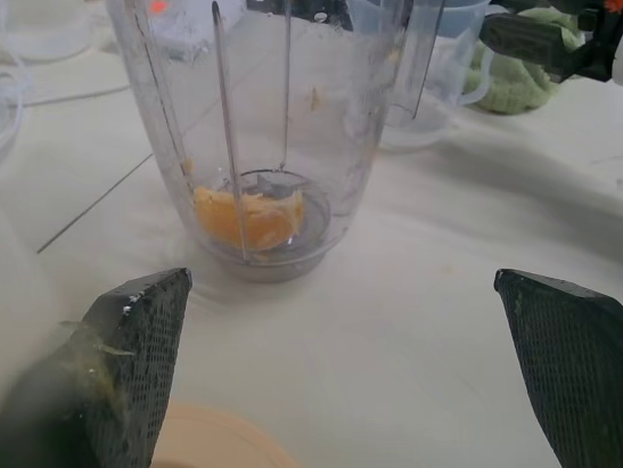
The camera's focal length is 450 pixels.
Can you tell if the point at column 154, row 327 is closer to the camera than the point at column 255, row 346? Answer yes or no.
yes
Let me know the depth of the point at column 279, row 30.
It's about 5.4 in away.
Determine whether the point at column 369, row 390 or the point at column 485, row 3 is closer to the camera.
The point at column 369, row 390 is the nearer one.
depth of the point at column 309, row 237
Estimated at 8.7 in.
So how far away from us is the point at column 288, row 213 in this picture?
That's 7.9 in.
